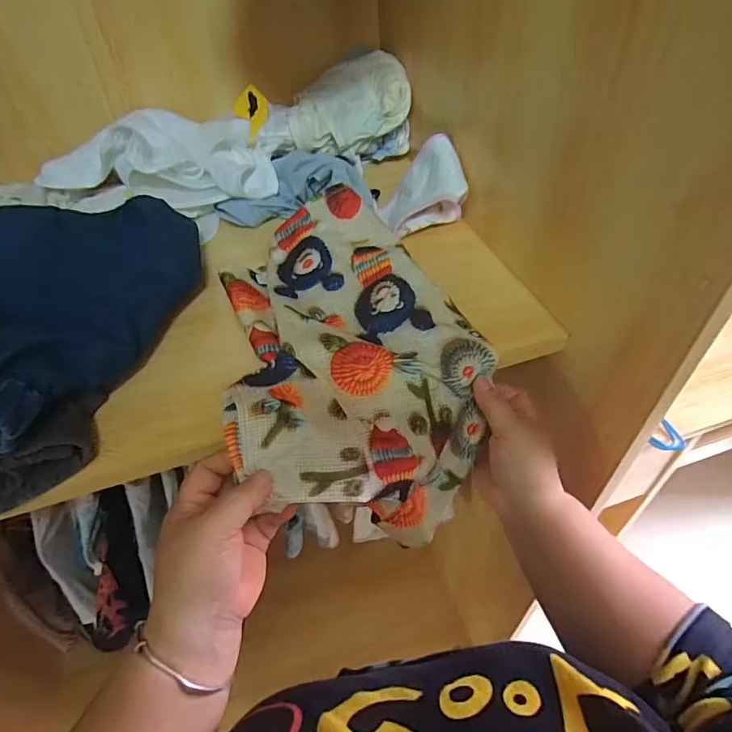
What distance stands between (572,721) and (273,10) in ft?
2.563

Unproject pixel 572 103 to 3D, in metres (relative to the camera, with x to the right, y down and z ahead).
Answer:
(0.151, -0.193, 0.346)

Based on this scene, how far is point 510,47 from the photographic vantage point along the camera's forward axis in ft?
1.304

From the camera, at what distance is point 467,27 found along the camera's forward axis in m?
0.447

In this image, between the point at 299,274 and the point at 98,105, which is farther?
the point at 98,105

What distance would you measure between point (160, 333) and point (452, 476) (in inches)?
11.90

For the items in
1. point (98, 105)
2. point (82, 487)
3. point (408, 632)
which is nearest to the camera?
point (82, 487)

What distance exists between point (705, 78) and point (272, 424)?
322 millimetres

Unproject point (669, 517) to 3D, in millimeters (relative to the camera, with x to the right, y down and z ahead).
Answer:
(1110, 556, 1730)

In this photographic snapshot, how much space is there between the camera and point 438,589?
4.240ft

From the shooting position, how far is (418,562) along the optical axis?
130.9 centimetres

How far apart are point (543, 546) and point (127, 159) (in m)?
0.578

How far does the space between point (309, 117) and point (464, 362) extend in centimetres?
42.3

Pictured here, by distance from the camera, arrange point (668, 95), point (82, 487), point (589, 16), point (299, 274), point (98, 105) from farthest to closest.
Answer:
point (98, 105), point (299, 274), point (82, 487), point (589, 16), point (668, 95)

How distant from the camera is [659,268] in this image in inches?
12.21

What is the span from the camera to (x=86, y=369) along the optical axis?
374 millimetres

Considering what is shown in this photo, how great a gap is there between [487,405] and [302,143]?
441 mm

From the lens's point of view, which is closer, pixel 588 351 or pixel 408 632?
pixel 588 351

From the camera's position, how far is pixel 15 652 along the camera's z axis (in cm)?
108.6

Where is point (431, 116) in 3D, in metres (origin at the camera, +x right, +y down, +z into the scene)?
(0.082, -0.309, 0.584)

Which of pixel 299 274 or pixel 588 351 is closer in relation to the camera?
pixel 588 351

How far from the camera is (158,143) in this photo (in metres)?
0.603

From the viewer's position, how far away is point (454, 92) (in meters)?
0.508
